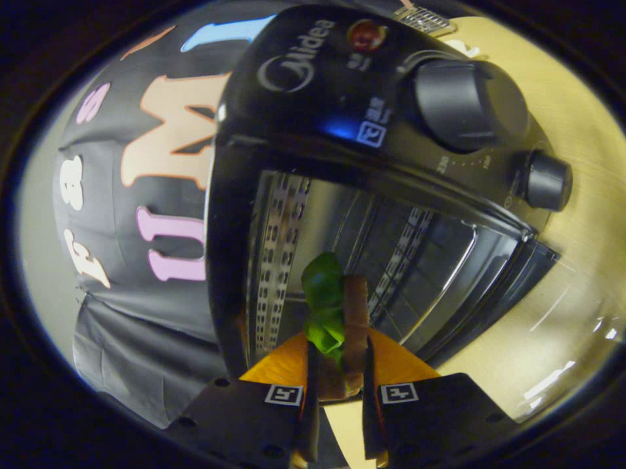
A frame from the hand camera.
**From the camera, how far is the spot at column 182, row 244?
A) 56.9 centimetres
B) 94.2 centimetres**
A

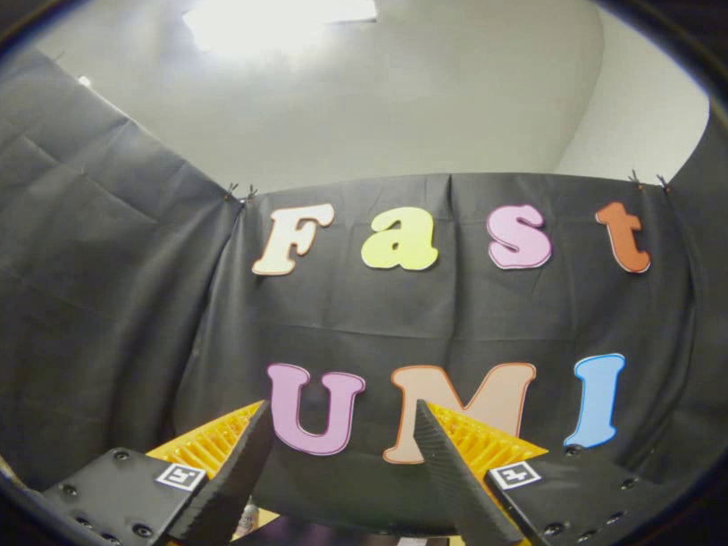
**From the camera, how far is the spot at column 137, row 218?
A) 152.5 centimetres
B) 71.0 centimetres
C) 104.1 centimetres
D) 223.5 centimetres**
B

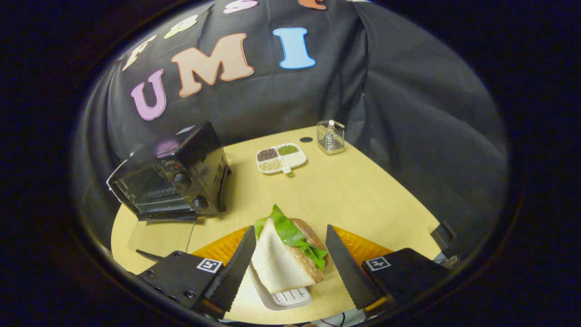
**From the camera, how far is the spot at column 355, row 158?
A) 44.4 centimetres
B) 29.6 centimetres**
A

